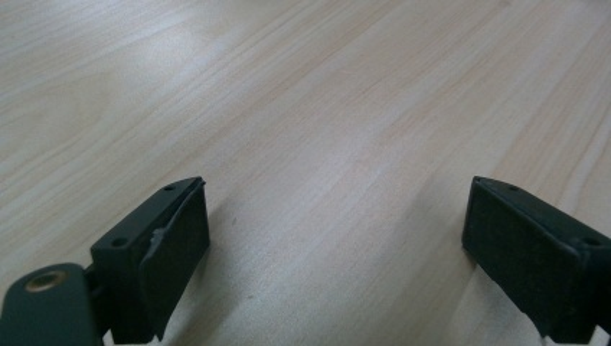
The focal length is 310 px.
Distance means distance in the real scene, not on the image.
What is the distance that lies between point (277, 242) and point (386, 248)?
0.037 metres

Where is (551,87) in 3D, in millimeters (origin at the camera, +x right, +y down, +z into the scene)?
(105, -37, 132)

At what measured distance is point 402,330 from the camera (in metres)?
0.093

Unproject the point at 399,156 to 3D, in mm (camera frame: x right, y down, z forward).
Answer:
(36, -6, 120)

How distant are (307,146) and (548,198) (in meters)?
0.089

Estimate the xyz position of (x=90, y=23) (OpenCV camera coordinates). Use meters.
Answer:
(-0.106, -0.074, 0.153)

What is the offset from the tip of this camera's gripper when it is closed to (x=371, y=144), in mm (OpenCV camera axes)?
(16, -18, 8)

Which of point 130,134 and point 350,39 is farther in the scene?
point 350,39

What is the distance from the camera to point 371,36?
0.148 meters

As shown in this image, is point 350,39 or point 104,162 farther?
point 350,39

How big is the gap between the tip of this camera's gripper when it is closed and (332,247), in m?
0.019

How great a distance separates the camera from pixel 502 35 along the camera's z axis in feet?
0.486

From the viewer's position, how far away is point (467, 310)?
0.096m

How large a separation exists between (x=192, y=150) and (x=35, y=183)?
58mm

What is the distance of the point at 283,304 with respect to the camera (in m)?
0.096

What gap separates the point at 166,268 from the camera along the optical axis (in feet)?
0.223

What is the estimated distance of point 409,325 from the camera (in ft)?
0.309

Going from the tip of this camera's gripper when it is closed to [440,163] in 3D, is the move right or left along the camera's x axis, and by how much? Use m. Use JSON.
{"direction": "right", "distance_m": 0.041}

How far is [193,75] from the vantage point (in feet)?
0.451

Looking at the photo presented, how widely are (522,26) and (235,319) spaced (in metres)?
0.181

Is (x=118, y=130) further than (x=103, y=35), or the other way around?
(x=103, y=35)

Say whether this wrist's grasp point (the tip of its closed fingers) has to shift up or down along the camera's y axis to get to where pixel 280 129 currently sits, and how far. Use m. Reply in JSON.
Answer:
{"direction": "up", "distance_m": 0.025}

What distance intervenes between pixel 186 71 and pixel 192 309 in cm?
9.9

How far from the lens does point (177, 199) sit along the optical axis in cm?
7.6

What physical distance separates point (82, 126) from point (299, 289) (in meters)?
0.108
